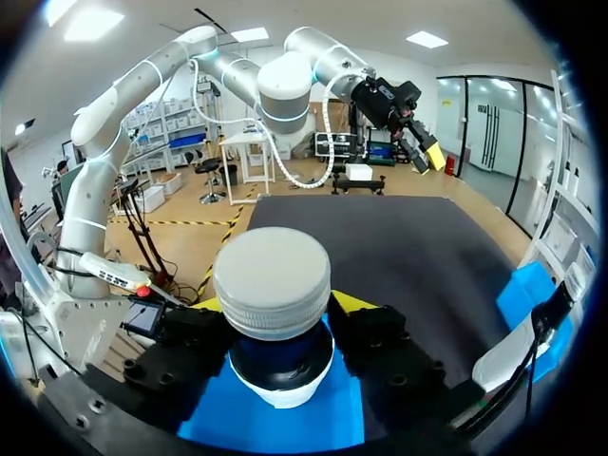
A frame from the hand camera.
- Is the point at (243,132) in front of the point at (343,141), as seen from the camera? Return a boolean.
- True
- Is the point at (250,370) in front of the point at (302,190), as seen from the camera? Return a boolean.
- True
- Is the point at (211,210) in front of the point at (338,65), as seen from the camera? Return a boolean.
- False
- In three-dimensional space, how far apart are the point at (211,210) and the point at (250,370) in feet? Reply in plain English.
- They're about 7.2 feet apart.
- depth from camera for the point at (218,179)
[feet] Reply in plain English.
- Roughly 8.6 feet.
